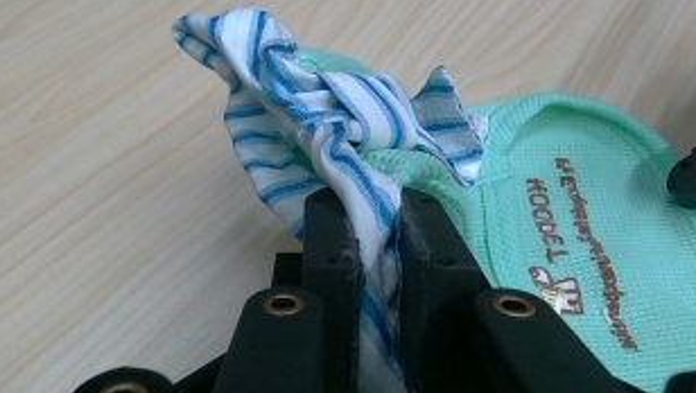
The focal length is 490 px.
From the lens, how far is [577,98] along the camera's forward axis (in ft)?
0.863

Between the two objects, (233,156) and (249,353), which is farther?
(233,156)

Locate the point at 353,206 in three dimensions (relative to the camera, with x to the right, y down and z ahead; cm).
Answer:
(0.1, 0.2, 9.3)

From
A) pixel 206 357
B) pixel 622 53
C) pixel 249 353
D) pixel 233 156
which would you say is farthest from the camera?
pixel 622 53

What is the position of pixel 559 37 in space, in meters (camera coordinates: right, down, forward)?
(0.127, -0.096, 0.301)

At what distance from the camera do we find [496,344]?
0.064 m

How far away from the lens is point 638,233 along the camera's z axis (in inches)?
9.15

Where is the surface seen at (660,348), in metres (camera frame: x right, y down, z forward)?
(0.127, 0.062, 0.204)

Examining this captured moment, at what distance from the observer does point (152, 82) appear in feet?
0.843

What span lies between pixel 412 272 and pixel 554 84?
234mm

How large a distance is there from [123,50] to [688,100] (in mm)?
317

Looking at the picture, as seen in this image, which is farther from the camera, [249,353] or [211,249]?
[211,249]

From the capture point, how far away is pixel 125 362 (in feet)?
0.597

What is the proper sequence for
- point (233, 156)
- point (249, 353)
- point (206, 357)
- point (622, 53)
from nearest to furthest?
point (249, 353), point (206, 357), point (233, 156), point (622, 53)

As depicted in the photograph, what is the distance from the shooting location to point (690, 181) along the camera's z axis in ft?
0.732

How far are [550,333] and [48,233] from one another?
0.211 metres

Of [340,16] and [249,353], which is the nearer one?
[249,353]

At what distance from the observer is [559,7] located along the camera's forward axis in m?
0.316

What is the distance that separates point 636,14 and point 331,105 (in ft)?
0.987

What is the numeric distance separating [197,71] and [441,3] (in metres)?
0.157

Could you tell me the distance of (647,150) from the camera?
0.847 ft

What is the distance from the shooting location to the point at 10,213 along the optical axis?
0.210m

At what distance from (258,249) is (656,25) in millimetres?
285
